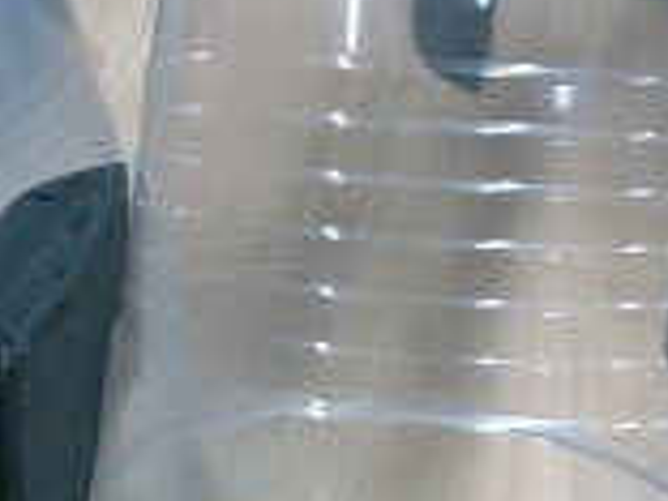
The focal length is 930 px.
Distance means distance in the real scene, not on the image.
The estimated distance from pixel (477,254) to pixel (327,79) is 19mm.
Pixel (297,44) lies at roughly 78mm from the camera.
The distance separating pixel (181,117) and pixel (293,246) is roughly 16mm.
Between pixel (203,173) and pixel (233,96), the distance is 8mm.
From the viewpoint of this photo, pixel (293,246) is 81mm away.
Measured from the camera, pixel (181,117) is 85mm away.
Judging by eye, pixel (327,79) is 78mm from the camera.
